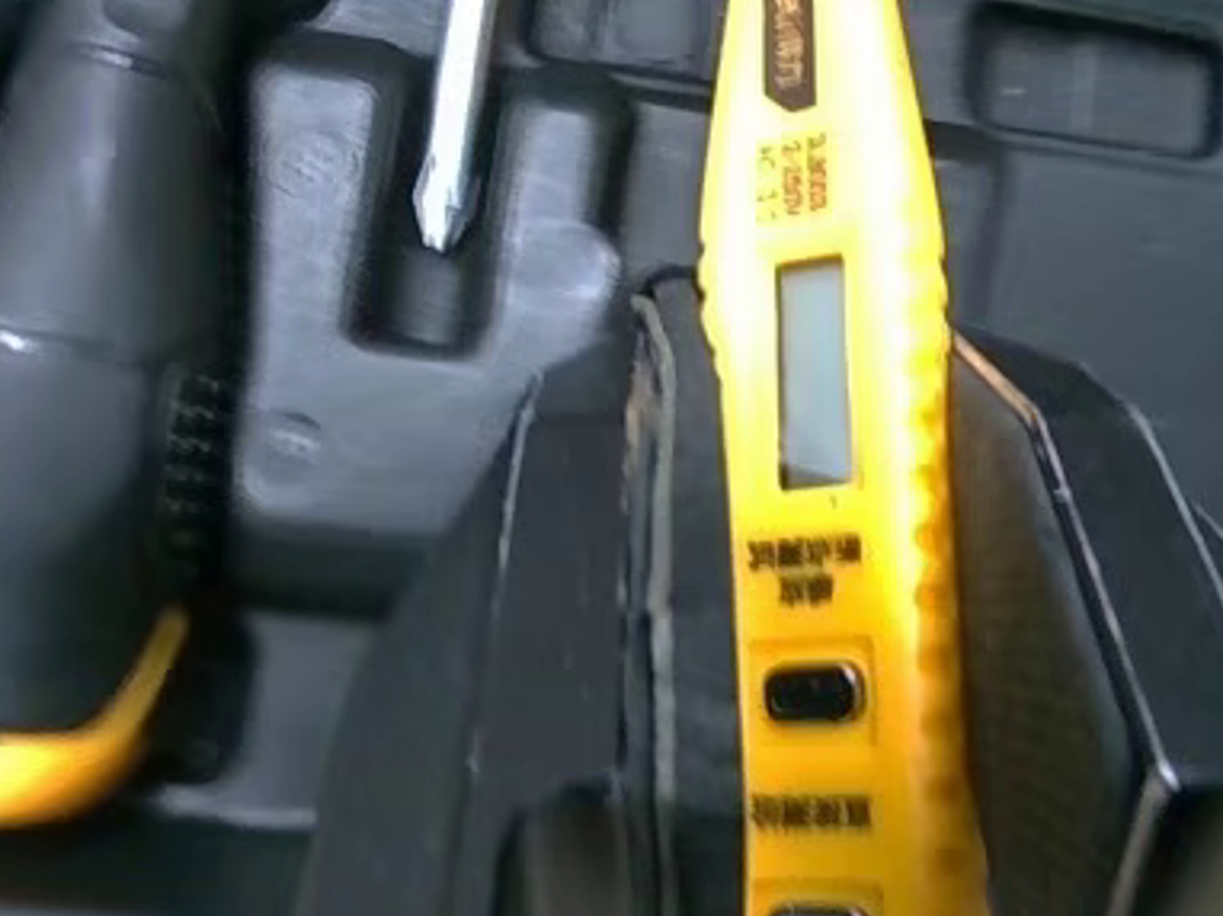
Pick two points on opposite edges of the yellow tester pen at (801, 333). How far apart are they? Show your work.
Actual size ~ 1.7 cm
Edges: (709, 338), (946, 326)
Size in the image = sqrt((946 - 709)**2 + (338 - 326)**2) = 237 px
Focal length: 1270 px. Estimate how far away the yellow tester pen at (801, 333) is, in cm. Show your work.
Distance from the camera = focal length * actual size / size in the image = 1270 * 1.7 / 237 = 9.1 cm
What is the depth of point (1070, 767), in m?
0.063
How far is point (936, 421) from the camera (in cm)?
8.4
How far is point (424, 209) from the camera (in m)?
0.101
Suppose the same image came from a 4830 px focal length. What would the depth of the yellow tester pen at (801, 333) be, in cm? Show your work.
Distance from the camera = focal length * actual size / size in the image = 4830 * 1.7 / 237 = 34.6 cm
